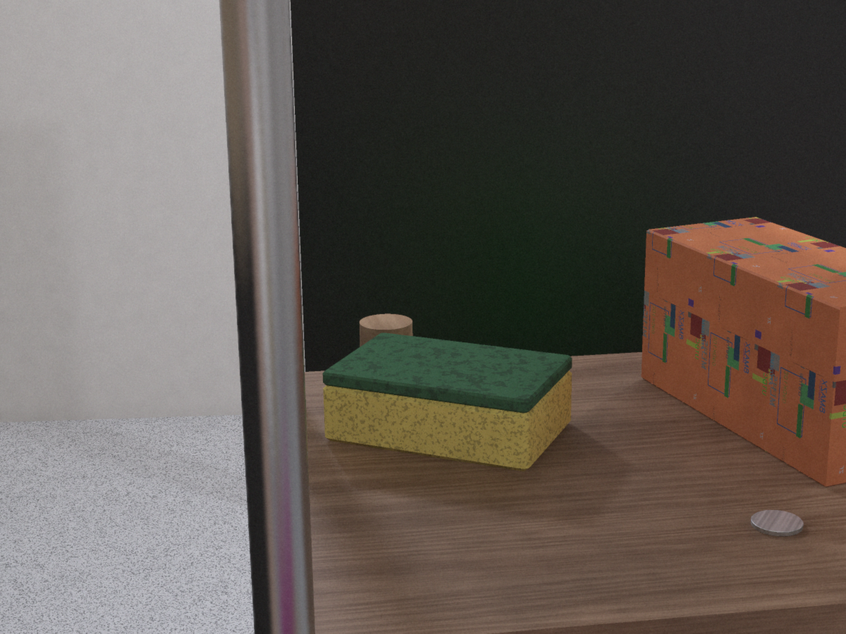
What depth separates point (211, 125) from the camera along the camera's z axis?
3.55 meters

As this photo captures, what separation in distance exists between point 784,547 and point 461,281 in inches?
31.10

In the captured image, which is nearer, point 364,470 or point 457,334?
point 364,470

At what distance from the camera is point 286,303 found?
394mm

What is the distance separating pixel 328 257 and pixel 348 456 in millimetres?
693

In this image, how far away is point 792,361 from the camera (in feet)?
1.83

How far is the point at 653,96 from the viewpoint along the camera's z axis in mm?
1227

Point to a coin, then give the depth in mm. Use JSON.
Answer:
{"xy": [777, 523], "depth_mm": 515}

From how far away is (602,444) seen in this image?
59.5cm

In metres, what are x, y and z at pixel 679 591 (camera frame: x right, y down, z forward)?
(0.088, 0.094, 0.470)

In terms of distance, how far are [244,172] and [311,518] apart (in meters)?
0.19

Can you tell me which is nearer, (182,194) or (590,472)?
(590,472)

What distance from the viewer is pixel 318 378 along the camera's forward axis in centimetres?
68.0

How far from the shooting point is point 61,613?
275.1 cm

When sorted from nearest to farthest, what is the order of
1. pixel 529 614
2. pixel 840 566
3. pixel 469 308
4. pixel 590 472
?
pixel 529 614, pixel 840 566, pixel 590 472, pixel 469 308

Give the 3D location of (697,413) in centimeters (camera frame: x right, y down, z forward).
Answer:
(12.6, 4.4, 62.8)

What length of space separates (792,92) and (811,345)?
0.74 m

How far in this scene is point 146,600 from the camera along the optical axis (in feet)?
9.18
